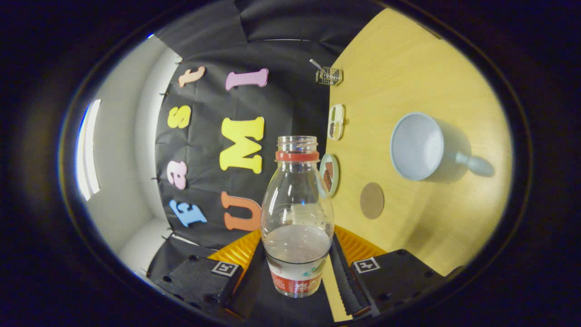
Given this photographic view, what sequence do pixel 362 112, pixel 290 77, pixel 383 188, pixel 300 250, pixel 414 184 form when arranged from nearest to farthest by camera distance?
1. pixel 300 250
2. pixel 414 184
3. pixel 383 188
4. pixel 362 112
5. pixel 290 77

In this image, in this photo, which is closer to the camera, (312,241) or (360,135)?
(312,241)

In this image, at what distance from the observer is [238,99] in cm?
76.2

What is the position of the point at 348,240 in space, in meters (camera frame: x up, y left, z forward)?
(-0.067, -0.044, 0.103)

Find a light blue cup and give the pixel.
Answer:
(416, 146)

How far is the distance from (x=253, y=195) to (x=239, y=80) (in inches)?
32.72

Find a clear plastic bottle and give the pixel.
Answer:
[297, 200]

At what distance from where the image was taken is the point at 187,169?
86.8cm

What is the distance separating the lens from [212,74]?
71.8 centimetres

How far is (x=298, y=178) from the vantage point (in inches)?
3.92

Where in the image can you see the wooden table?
(408, 81)

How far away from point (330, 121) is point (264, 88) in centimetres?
46.9

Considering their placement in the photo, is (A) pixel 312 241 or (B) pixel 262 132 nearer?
(A) pixel 312 241

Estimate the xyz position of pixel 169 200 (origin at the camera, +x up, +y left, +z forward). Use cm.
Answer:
(-31.7, 108.4, 92.6)

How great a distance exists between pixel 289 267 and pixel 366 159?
367 millimetres

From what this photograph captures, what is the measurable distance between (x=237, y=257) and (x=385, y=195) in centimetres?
31.2

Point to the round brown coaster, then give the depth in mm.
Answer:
[372,200], 326 mm

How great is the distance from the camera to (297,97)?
747mm

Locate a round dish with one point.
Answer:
[328, 175]

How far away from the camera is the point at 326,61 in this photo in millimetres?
688

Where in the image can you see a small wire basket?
[328, 76]

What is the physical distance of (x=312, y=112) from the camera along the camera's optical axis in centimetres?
75.8

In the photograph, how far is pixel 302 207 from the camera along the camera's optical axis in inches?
3.82
